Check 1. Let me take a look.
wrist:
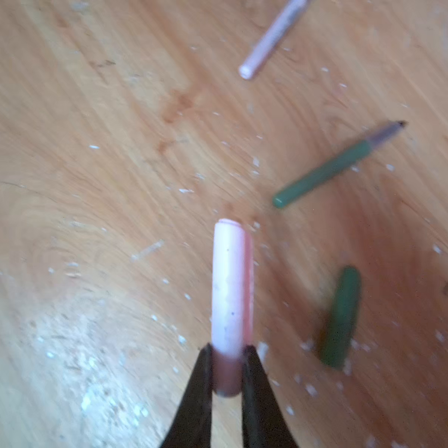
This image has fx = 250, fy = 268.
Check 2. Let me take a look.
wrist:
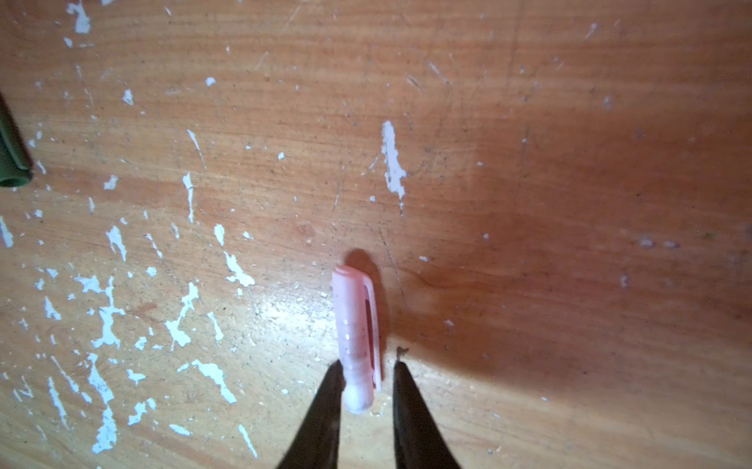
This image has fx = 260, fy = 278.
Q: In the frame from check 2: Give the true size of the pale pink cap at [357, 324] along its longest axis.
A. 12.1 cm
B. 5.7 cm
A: B
